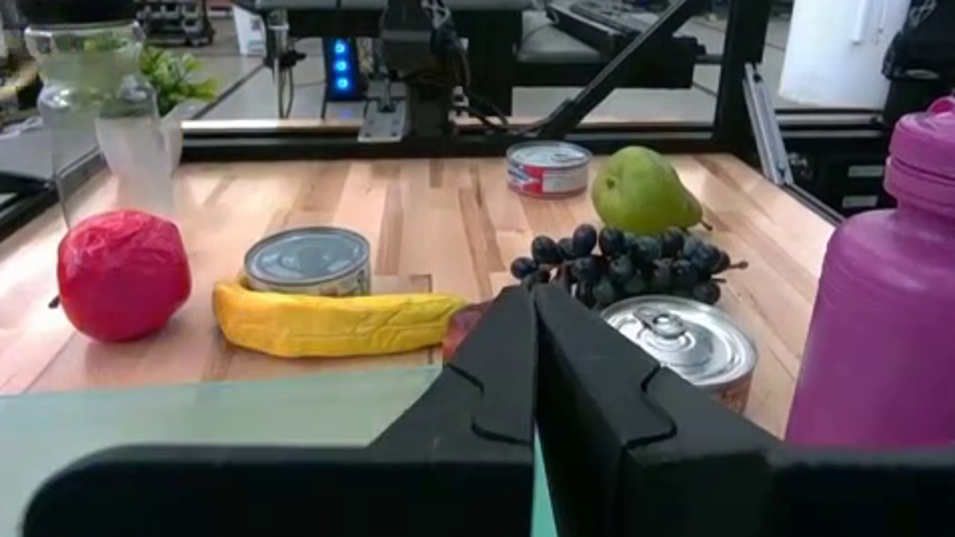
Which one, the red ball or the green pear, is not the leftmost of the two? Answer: the green pear
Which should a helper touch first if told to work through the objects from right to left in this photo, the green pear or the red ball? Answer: the green pear
